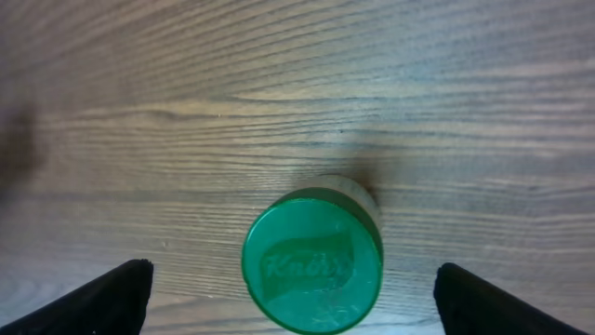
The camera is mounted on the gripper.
Query: How far the fingers are from the green-labelled jar?
Result: 1.4 inches
